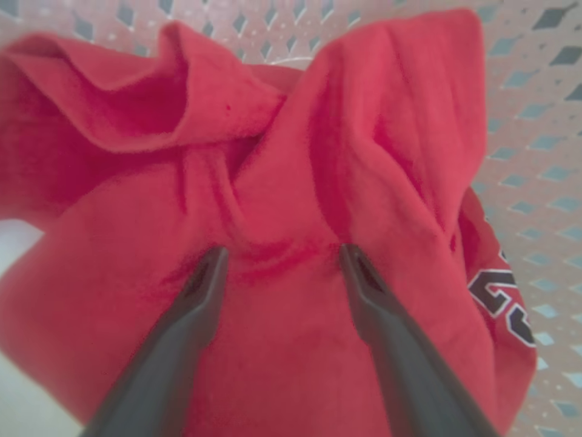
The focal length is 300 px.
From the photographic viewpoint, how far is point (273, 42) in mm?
138

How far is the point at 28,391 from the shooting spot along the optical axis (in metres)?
0.14

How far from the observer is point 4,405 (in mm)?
133

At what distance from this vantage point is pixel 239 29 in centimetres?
13.1

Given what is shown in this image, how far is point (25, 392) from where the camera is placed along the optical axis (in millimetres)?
136
